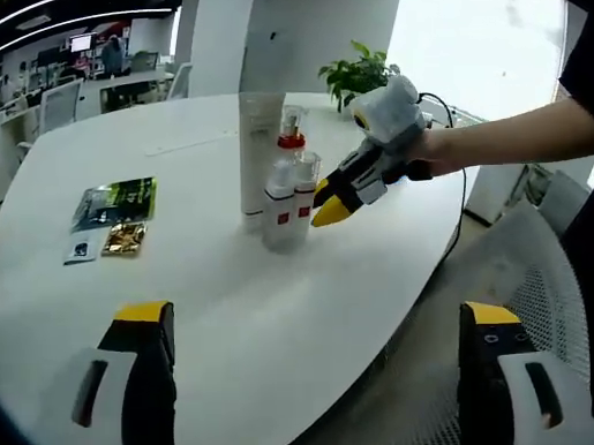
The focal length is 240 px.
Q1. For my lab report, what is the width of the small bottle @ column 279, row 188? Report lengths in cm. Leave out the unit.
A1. 3.4

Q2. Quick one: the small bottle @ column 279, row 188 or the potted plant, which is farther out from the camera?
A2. potted plant

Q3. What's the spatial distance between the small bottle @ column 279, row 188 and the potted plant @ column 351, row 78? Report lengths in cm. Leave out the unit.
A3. 87.4

